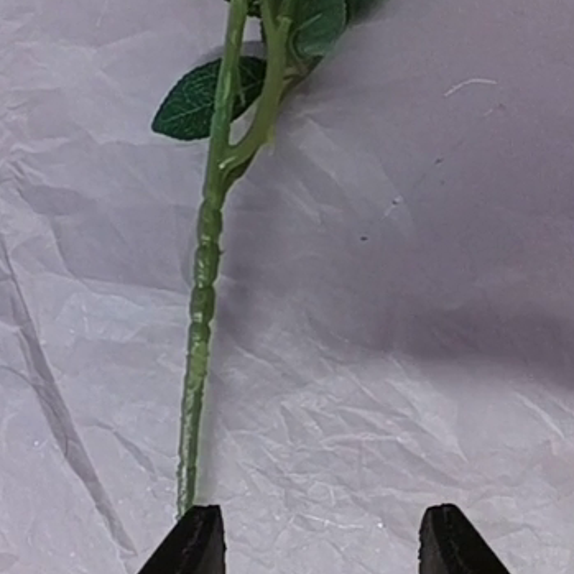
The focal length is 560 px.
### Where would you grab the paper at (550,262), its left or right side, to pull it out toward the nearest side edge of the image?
Right

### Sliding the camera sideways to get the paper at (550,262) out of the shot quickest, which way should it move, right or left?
Left

